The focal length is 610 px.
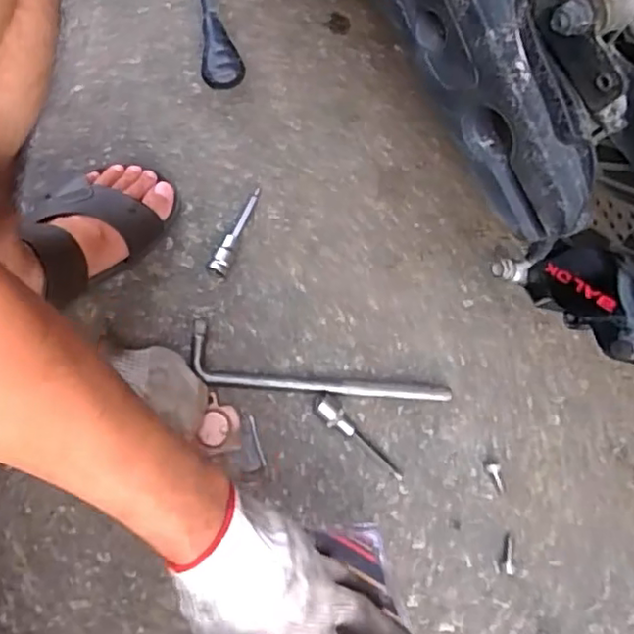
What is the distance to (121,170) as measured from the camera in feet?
1.867

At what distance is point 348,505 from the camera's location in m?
0.578

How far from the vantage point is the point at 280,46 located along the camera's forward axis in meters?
0.651

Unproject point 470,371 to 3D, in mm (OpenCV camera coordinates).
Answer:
(142, 47, 619)

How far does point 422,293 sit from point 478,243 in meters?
0.083

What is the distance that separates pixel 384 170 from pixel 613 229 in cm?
25.5

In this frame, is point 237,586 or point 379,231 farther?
point 379,231

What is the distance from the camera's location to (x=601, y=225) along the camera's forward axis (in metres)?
0.446

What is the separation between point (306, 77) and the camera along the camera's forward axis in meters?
0.651

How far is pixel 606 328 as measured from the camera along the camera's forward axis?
382mm

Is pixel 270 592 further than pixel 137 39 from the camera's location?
No

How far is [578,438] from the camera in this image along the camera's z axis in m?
0.624

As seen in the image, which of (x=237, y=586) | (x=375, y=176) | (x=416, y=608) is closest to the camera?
(x=237, y=586)

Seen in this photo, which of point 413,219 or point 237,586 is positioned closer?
point 237,586

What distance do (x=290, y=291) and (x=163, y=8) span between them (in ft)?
1.178

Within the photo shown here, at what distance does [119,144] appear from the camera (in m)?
0.604

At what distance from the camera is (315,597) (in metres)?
0.419

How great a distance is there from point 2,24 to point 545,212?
0.955 feet

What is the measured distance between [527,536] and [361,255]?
288 millimetres

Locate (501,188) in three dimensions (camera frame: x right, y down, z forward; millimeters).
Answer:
(109, -80, 379)

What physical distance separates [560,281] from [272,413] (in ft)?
0.926

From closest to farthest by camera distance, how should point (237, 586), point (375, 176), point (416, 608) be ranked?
1. point (237, 586)
2. point (416, 608)
3. point (375, 176)

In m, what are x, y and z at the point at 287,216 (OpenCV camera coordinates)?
(-0.031, -0.105, 0.618)
